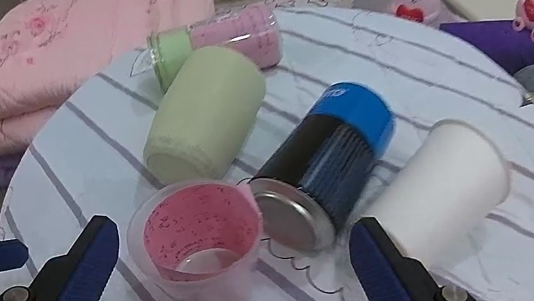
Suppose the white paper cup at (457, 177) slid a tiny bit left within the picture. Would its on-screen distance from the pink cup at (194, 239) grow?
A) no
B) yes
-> A
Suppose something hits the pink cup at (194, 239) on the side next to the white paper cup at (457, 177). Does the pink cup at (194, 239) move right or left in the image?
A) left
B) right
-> A
